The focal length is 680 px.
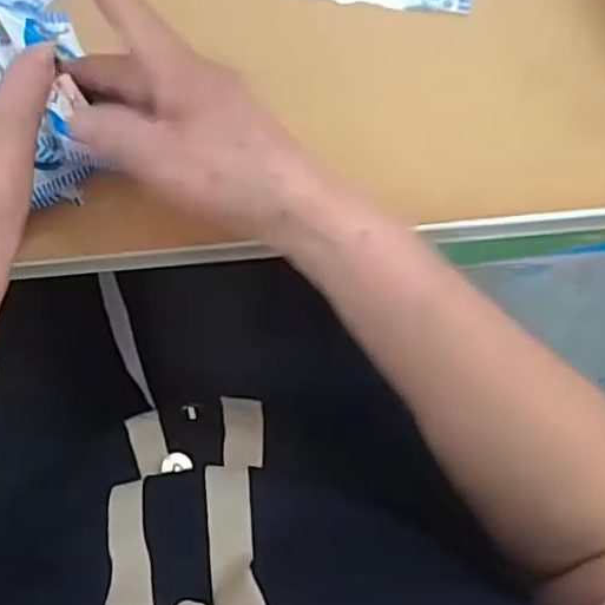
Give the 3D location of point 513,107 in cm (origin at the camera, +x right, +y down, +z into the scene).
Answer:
(12.7, -12.6, 47.7)

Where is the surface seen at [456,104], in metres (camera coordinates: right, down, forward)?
(0.097, -0.137, 0.498)

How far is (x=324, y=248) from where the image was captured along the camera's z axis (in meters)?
0.293

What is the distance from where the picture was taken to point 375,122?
53.0 cm

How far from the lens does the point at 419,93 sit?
0.511m

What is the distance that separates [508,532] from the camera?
354 millimetres

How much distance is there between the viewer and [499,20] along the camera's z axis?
472mm

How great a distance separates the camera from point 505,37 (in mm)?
472

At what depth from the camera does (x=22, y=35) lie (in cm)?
32.3

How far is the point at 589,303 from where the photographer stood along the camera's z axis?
3.670ft

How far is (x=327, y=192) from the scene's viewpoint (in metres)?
0.285

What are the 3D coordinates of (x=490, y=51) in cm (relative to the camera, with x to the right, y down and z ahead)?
(11.4, -16.5, 47.9)
